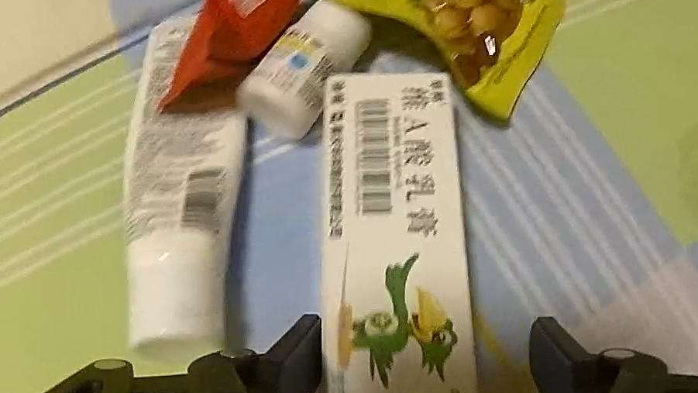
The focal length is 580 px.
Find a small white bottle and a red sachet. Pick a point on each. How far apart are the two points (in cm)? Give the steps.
Small white bottle: at (284, 92), depth ≈ 17.3 cm
Red sachet: at (245, 12), depth ≈ 17.3 cm
Offset across the image ≈ 3.0 cm
Depth offset = 17.3 − 17.3 = 0.0 cm
Total distance = √(offset across the image² + depth offset²) = √(3.0² + 0.0²) = 3.0 cm
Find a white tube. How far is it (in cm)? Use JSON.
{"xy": [181, 162], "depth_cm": 17.2}
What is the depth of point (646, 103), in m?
0.214
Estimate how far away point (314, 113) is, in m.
0.182
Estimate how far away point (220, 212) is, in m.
0.163
